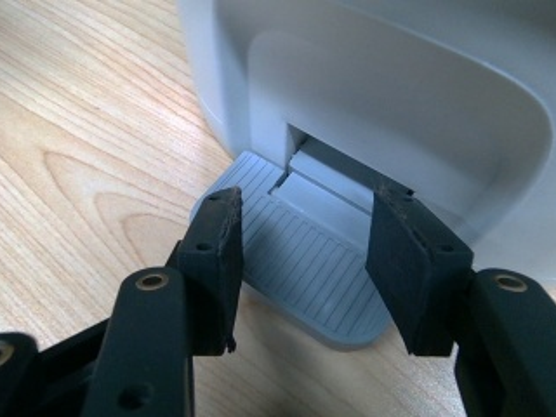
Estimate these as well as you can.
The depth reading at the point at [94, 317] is 11.1 cm.
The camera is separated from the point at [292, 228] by 11.9 cm.
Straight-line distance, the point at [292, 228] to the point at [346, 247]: 1.8 cm.
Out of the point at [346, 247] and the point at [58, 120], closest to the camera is the point at [346, 247].
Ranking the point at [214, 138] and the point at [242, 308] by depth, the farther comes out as the point at [214, 138].
